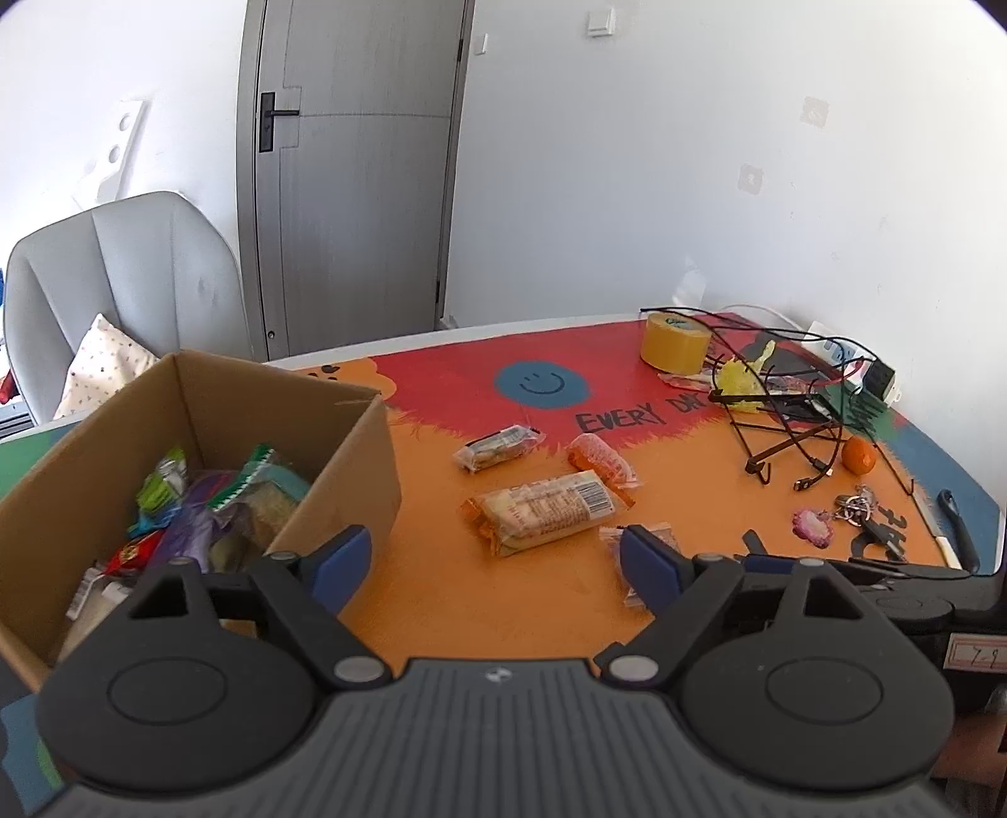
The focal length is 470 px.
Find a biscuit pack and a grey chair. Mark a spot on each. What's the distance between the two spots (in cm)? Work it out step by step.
Biscuit pack: at (542, 510), depth ~ 28.2 cm
Grey chair: at (126, 284), depth ~ 60.2 cm
Difference in the image plane ~ 73.3 cm
Depth difference = 60.2 - 28.2 = 32.0 cm
Straight-line distance = sqrt(difference in the image plane**2 + depth difference**2) = sqrt(73.3**2 + 32.0**2) = 80.0 cm
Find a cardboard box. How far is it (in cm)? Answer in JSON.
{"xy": [353, 441], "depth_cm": 19.4}
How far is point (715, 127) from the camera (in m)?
0.729
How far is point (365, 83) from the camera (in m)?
1.355
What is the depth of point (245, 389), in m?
0.241
